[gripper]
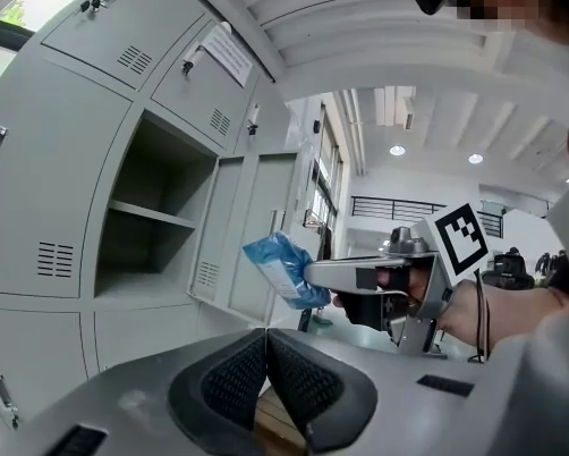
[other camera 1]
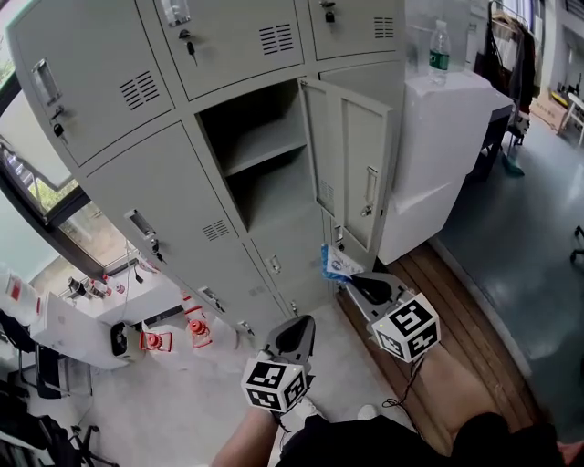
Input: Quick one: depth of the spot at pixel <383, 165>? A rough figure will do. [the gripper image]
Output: About 21 feet.
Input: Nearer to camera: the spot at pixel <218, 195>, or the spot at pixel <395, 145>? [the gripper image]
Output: That would be the spot at pixel <218, 195>.
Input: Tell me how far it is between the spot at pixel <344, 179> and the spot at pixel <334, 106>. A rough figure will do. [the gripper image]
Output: I'd say 10 feet.
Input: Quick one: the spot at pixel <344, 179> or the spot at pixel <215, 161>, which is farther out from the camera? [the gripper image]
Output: The spot at pixel <344, 179> lies farther out.
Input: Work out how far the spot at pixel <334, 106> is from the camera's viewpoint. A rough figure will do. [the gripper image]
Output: I'd estimate 13 feet.
